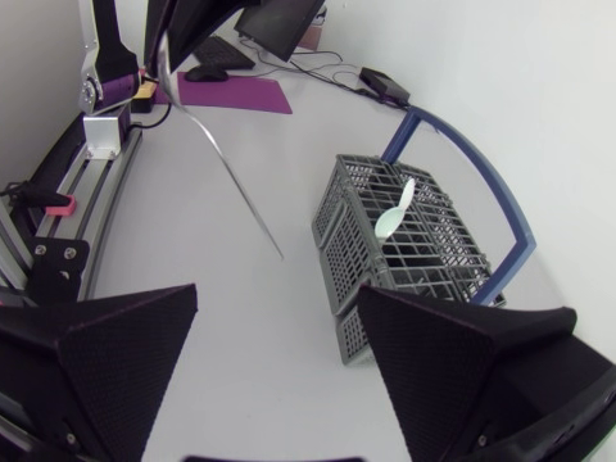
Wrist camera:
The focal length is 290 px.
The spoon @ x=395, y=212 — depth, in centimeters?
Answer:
24.6 cm.
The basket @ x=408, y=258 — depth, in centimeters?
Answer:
25.3 cm.
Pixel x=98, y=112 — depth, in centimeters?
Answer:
30.0 cm.
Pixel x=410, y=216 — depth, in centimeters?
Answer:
29.8 cm.
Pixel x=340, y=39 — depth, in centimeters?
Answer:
161.1 cm.
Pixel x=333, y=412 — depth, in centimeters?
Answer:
24.9 cm.
